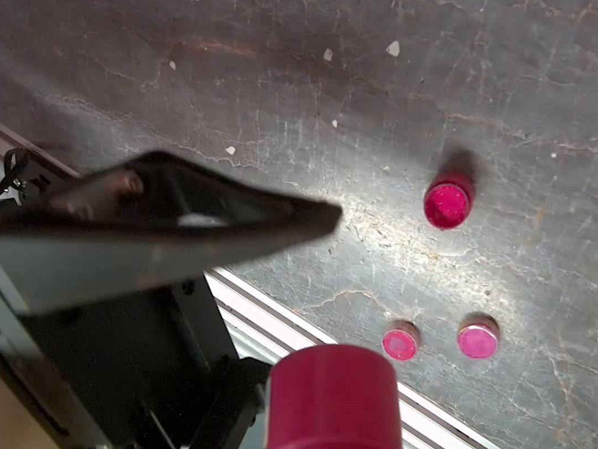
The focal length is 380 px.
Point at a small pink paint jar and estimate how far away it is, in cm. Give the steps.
Pixel: (331, 415)
Edge pixels: (265, 443), (402, 443)
Size in pixels = 402 − 265 = 137 px
Real size ≈ 3.1 cm
Depth = focal length × real size / size in pixels = 380 × 3.1 / 137 = 8.6 cm
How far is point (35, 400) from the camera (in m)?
0.126
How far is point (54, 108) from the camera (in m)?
0.388
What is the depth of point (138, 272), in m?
0.093
